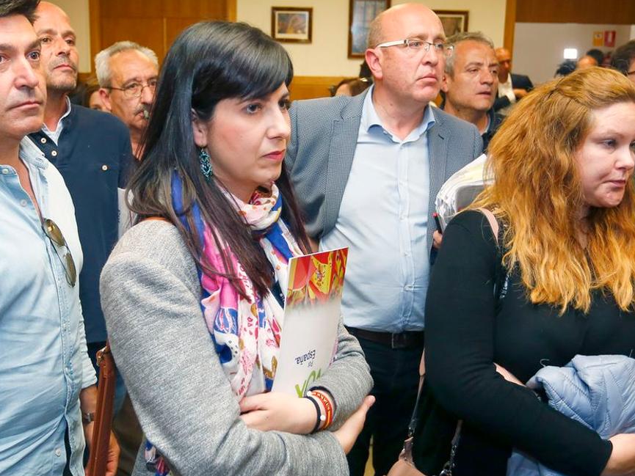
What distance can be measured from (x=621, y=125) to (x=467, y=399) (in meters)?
0.76

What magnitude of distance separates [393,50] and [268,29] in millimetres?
7112

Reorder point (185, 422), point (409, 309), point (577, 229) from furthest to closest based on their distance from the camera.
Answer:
point (409, 309) → point (577, 229) → point (185, 422)

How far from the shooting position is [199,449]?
1.11 meters

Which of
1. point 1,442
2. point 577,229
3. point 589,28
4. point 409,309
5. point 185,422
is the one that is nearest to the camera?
point 185,422

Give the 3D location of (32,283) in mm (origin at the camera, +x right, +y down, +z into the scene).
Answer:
(-583, 93, 1483)

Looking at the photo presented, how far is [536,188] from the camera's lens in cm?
179

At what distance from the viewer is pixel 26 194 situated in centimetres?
155

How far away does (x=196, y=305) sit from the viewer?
118cm

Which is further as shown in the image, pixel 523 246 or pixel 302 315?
pixel 523 246

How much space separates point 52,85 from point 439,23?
1432 millimetres

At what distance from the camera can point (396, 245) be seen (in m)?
2.43

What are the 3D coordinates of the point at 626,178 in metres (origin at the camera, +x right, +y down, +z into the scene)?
(0.75, -0.14, 1.79)

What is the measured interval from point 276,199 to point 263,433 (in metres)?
0.46

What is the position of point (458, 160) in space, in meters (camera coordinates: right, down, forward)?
(0.49, -0.27, 2.56)

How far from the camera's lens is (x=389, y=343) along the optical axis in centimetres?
241

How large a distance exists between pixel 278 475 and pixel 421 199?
4.83ft

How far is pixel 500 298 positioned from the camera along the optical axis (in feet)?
5.60

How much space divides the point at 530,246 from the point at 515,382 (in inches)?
12.4

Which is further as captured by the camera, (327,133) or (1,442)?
(327,133)

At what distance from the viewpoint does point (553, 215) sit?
1775 millimetres

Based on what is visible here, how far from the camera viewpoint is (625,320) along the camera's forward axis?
1729 mm
